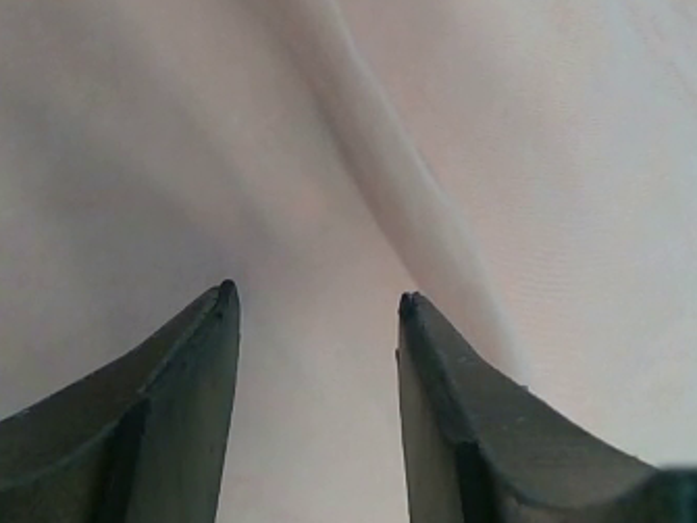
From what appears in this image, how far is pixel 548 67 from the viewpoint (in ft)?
0.755

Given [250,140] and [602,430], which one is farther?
[602,430]

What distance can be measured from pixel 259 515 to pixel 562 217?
130 mm

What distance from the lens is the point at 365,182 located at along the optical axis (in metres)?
0.214

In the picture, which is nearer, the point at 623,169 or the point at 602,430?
the point at 623,169

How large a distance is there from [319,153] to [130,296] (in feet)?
0.190

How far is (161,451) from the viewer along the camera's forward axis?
9.3cm

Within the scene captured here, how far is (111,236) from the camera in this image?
0.612 feet

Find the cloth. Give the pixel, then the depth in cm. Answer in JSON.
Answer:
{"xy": [521, 19], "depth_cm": 21.9}

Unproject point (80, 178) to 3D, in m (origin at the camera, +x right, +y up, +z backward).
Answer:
(-0.059, 0.018, -0.178)

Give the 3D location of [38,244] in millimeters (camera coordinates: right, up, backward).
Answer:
(-69, 4, -180)

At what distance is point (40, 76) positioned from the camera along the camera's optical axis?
0.541 feet

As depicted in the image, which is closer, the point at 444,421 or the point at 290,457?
the point at 444,421

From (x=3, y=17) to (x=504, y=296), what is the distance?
16.5 centimetres

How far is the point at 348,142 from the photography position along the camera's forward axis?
0.207m

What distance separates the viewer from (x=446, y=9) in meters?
0.206

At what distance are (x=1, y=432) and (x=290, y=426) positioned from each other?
0.514 ft

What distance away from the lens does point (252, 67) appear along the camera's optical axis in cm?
18.6
